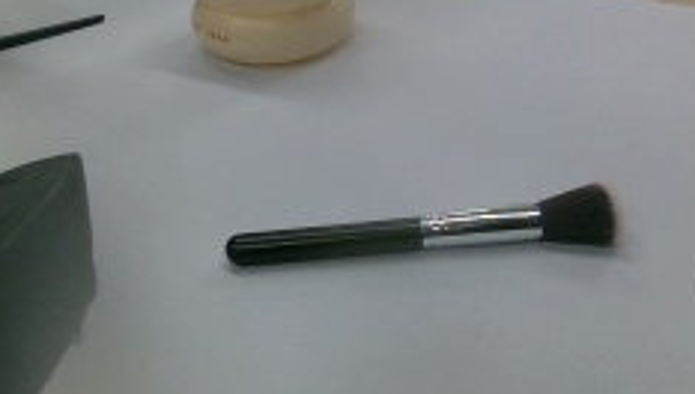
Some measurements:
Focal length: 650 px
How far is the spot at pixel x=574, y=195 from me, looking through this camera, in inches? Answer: 9.9 inches
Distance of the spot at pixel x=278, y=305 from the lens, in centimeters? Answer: 23.4 centimeters
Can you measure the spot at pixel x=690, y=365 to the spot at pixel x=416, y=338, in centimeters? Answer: 8.5 centimeters
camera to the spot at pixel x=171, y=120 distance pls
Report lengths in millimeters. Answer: 336 millimeters
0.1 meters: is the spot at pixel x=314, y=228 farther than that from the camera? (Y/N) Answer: Y
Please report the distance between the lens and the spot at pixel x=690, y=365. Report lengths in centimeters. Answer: 20.7 centimeters
